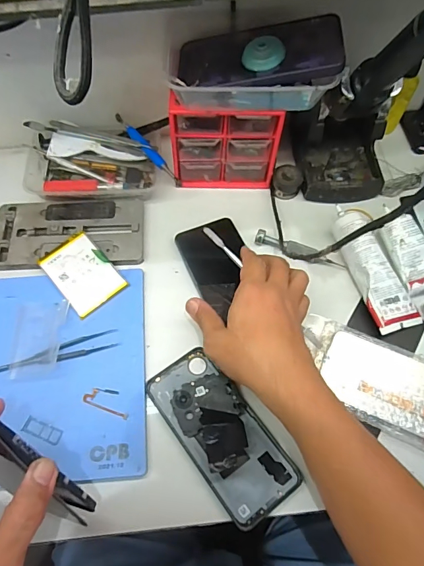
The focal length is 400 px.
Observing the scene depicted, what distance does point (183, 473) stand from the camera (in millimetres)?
370

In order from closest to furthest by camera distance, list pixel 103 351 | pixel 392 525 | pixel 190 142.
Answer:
pixel 392 525 < pixel 103 351 < pixel 190 142

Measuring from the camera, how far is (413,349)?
1.418ft

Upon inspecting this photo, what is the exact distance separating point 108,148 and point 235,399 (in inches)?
13.71

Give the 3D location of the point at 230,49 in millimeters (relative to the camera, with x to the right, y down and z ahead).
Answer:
(20, -253, 445)

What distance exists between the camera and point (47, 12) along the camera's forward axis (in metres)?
0.304

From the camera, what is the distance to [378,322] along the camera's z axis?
0.429m

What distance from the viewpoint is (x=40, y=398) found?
39.0cm

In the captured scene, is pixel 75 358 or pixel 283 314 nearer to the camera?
pixel 283 314

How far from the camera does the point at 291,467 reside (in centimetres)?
37.3

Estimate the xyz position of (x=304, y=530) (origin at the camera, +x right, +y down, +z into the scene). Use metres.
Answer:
(0.124, 0.330, 0.528)

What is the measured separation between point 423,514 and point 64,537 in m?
0.294

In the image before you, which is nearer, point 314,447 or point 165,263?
point 314,447

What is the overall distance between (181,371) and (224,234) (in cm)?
17.5

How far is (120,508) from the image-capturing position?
358 mm

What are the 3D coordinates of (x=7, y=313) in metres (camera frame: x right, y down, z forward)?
(-0.219, 0.033, 0.419)

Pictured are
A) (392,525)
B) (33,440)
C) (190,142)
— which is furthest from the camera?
(190,142)

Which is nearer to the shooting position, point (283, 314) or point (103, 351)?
point (283, 314)

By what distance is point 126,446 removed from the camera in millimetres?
372

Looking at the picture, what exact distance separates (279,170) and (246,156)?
0.157 ft

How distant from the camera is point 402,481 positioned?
297 millimetres

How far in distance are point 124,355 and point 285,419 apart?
184 millimetres

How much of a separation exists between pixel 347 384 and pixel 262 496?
0.446ft
